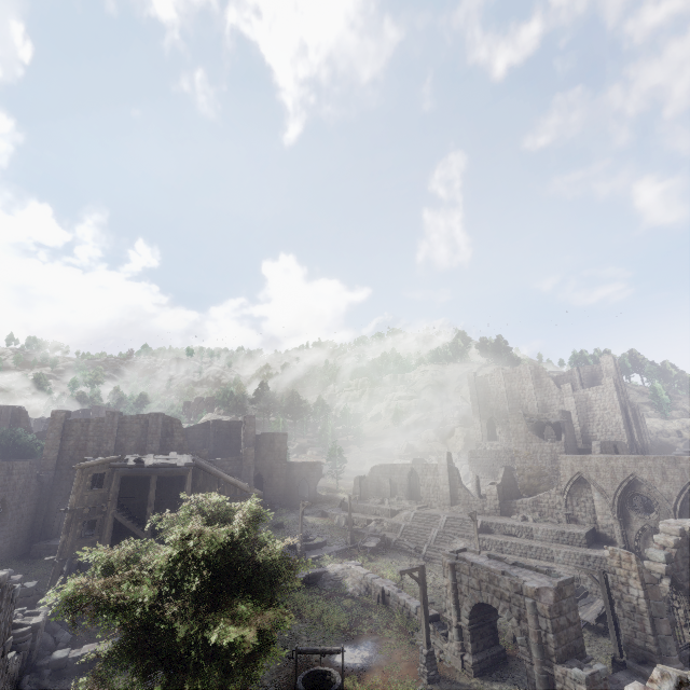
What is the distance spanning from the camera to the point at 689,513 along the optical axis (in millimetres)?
25328

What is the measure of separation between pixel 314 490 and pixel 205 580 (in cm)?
4547

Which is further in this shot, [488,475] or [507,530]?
[488,475]

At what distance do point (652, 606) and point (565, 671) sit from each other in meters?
5.31

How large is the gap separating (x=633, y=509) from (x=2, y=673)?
130 feet

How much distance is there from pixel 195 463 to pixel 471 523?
26360 millimetres

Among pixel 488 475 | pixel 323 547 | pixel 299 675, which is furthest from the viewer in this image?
pixel 488 475

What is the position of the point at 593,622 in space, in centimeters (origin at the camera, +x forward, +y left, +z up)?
(2041, -1470, -1642)

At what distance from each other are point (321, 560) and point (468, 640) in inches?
666

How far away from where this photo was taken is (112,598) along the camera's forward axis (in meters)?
8.96

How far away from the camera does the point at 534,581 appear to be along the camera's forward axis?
1548 cm

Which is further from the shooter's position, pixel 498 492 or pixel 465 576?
pixel 498 492

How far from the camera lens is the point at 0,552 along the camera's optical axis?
28.6 metres

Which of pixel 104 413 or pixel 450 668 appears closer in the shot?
pixel 450 668

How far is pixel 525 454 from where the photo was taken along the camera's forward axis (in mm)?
44312

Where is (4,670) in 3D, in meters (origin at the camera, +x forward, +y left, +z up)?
(13.48, 13.29, -12.70)

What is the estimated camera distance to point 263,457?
5256 centimetres

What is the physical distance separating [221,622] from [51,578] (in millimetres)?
19681

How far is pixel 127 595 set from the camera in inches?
363

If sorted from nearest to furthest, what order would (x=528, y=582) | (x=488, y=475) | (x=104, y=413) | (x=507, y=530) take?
1. (x=528, y=582)
2. (x=507, y=530)
3. (x=488, y=475)
4. (x=104, y=413)

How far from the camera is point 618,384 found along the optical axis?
164 feet

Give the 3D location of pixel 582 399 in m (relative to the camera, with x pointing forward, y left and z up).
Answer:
(49.16, -33.87, -7.76)

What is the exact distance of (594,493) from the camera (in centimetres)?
3041
